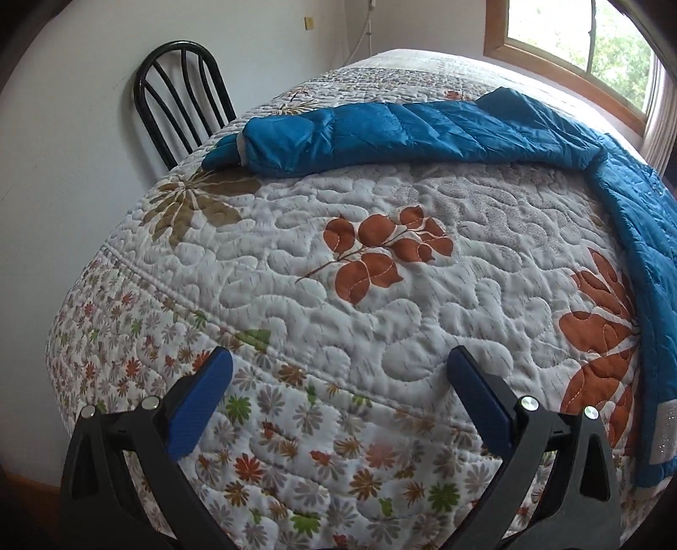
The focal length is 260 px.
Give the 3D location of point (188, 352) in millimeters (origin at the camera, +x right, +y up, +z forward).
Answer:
(-85, -42, 125)

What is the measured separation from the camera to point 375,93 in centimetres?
32.8

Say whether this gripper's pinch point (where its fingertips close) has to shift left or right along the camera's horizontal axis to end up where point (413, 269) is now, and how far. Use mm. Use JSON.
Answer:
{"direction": "right", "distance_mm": 40}

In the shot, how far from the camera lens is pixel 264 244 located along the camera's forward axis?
0.164 metres

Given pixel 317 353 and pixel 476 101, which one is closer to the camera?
pixel 317 353

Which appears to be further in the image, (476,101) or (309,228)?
(476,101)

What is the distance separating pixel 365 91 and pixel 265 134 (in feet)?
0.780

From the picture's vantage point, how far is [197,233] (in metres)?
0.181

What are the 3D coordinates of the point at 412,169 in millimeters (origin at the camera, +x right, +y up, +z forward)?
(59, 88, 193)

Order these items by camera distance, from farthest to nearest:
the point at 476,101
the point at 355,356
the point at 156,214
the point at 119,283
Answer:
1. the point at 476,101
2. the point at 156,214
3. the point at 119,283
4. the point at 355,356

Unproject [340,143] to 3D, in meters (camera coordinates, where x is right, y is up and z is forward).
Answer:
(0.001, 0.113, 0.198)

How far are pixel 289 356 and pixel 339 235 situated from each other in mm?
79

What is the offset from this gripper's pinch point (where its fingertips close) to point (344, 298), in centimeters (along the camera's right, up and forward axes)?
(0.2, 2.5, 0.4)

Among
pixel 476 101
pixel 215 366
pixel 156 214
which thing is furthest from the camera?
pixel 476 101

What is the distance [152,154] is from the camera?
1.951ft

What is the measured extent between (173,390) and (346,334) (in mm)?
81

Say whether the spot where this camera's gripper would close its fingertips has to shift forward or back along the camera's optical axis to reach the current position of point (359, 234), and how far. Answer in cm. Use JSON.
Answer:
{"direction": "forward", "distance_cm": 2.8}

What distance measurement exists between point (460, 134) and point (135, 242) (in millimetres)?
317

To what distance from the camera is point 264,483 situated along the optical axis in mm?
85

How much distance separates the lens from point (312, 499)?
3.11 inches

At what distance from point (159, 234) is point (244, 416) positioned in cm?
17.5

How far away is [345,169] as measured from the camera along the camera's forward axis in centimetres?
20.3

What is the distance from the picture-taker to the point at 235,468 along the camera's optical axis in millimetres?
89

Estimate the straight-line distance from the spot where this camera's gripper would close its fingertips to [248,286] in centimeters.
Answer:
6.4

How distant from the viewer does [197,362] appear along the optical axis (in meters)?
0.121

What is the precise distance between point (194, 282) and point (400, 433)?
0.149 m

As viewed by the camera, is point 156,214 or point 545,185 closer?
point 545,185
